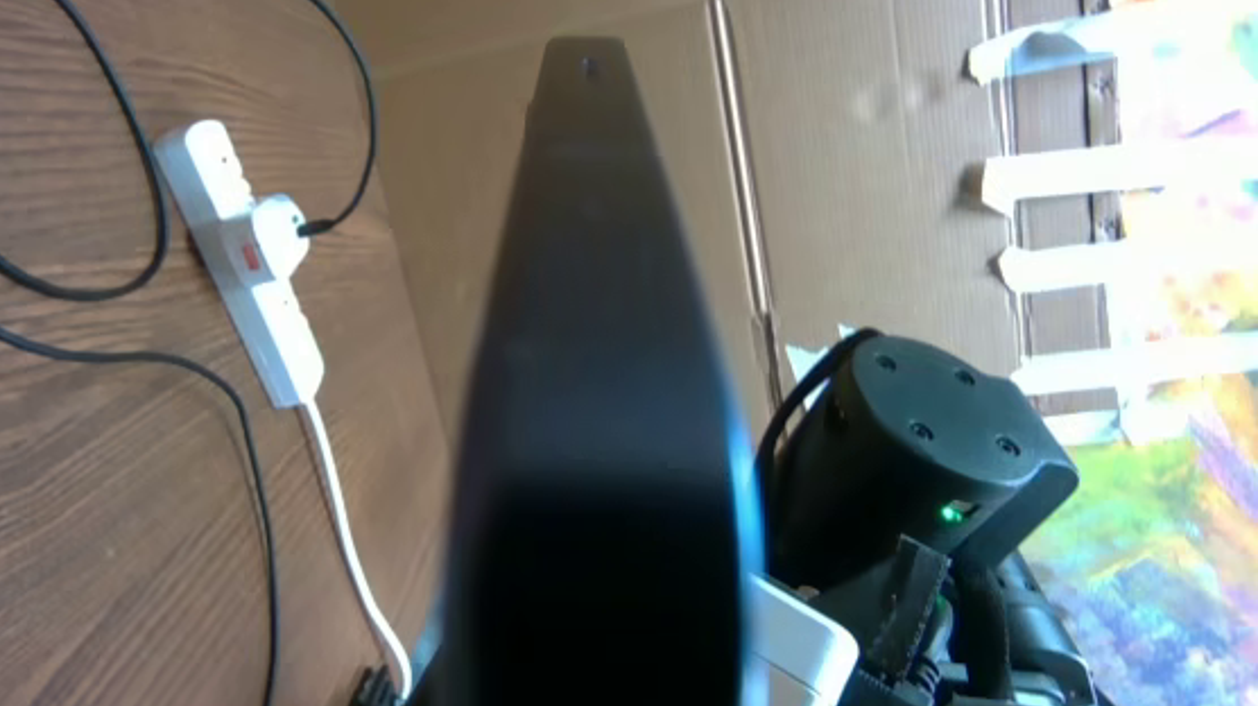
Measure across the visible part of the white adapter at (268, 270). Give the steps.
Actual span ≈ 20.2 cm
Edge pixels: (198, 122), (321, 380)
Span in the image = √((321 - 198)² + (380 - 122)²) = 286 px
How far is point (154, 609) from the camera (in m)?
0.378
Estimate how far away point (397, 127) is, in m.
0.906
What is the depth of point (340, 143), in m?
0.795
